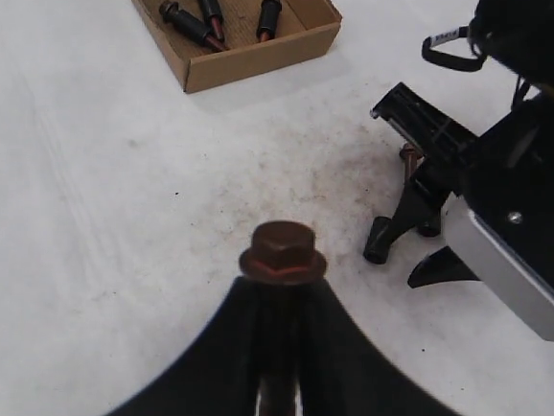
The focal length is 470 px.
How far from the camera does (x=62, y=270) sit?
31.0 cm

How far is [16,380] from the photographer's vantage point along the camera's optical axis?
278 millimetres

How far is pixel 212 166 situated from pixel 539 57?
0.245 metres

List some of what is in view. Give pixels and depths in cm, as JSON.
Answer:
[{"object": "cardboard box", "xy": [259, 59], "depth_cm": 40.5}, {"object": "bolt", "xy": [281, 252], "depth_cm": 10.3}]

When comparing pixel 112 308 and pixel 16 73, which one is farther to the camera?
pixel 16 73

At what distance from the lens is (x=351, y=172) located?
0.402 metres

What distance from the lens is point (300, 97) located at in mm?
426

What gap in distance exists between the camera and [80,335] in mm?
296

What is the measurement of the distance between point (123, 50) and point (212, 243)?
19.3 cm

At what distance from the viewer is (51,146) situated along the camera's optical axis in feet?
1.137

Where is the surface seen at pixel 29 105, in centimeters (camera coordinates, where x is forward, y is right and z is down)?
(35.7, -18.9, -7.8)

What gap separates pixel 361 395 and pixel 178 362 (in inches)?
1.18

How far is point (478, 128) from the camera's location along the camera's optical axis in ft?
1.506

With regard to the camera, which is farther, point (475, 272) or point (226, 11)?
point (226, 11)

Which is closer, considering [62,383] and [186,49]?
[62,383]

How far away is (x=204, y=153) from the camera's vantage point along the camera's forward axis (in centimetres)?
37.5

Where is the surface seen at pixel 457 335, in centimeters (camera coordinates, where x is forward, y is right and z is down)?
(35.7, 13.2, 9.3)

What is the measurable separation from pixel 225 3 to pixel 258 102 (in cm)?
12.2
